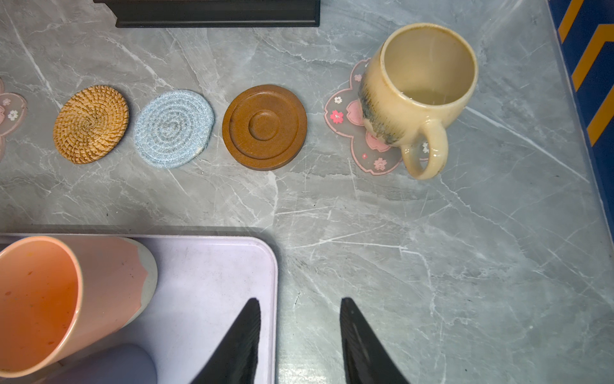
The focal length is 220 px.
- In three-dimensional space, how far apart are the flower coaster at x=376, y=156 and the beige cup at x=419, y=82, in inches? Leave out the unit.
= 3.7
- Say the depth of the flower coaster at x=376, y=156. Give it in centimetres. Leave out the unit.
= 26.7
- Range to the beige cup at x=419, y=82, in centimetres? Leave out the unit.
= 25.4
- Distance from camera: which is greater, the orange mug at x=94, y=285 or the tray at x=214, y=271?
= tray
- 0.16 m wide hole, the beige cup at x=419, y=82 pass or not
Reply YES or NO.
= YES
